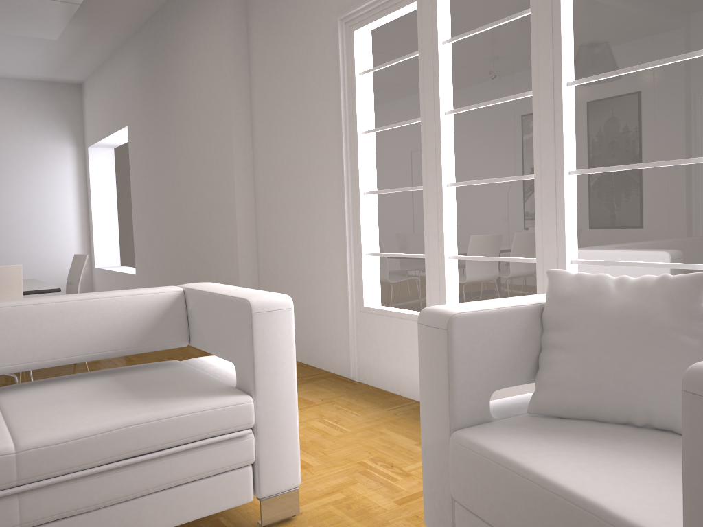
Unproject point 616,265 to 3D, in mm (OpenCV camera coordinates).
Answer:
(1152, 66, 2642)

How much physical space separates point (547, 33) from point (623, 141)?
0.63 metres

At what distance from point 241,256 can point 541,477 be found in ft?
13.7

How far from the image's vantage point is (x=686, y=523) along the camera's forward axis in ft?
3.62

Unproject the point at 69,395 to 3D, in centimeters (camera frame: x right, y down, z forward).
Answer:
(-101, 52, 219)

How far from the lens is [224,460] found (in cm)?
210

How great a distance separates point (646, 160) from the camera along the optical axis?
98.9 inches

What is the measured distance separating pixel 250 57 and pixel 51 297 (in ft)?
11.3

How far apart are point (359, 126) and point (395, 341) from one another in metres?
1.44

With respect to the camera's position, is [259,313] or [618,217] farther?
[618,217]

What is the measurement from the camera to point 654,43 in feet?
8.06

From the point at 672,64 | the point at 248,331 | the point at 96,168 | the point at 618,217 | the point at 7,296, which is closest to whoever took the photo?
the point at 248,331

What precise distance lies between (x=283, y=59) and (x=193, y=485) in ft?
11.8

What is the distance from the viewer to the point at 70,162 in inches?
387

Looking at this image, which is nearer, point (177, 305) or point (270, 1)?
point (177, 305)

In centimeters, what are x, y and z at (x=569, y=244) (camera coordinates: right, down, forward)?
(101, -3, 282)

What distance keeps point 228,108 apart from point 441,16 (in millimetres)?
2444

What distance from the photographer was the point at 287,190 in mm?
4888

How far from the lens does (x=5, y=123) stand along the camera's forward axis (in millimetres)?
9294

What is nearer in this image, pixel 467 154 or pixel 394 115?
pixel 467 154

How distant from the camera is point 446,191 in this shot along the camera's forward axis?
11.4 ft

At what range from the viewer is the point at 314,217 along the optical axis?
180 inches

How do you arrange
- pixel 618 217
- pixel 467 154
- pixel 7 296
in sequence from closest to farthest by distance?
1. pixel 618 217
2. pixel 467 154
3. pixel 7 296
